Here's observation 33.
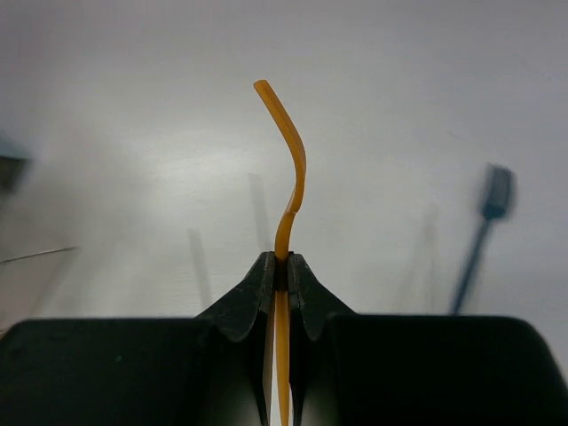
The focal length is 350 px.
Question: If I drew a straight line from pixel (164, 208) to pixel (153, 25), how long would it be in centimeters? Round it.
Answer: 19 cm

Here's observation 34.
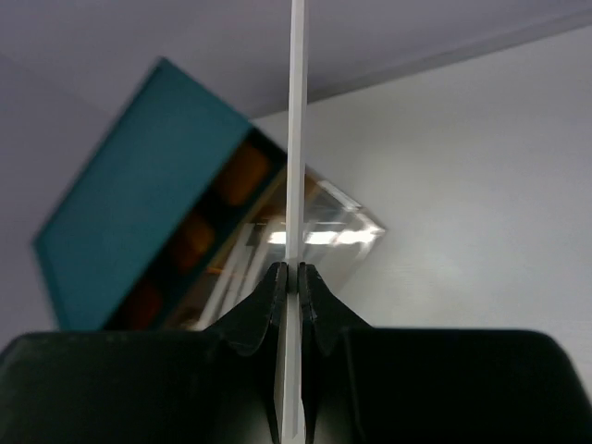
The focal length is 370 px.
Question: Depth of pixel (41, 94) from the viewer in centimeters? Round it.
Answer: 71 cm

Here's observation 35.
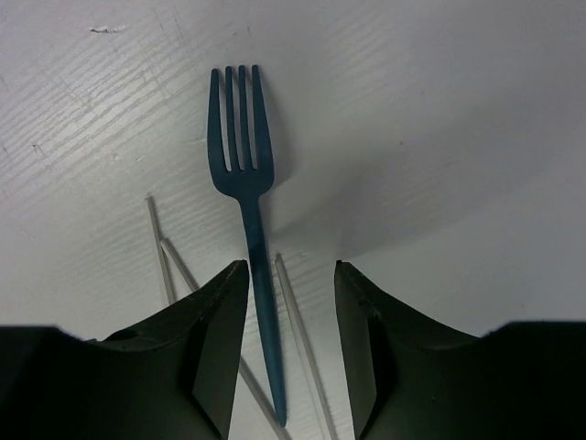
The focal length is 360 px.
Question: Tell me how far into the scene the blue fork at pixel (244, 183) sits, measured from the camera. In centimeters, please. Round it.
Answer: 14 cm

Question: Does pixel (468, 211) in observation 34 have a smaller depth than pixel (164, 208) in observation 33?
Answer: no

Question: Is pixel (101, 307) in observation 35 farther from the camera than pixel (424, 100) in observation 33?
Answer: no

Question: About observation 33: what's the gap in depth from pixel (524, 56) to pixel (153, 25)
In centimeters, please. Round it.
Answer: 6 cm

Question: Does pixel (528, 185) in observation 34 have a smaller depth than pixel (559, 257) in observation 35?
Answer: no

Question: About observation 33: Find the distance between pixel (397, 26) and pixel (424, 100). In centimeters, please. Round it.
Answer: 7 cm

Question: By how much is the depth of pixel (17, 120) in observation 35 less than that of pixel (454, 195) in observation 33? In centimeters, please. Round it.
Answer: 17 cm

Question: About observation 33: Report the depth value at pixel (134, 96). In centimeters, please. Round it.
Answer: 36 cm

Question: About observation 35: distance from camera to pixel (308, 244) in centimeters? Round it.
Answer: 15 cm

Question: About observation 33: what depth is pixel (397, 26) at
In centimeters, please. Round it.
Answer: 32 cm

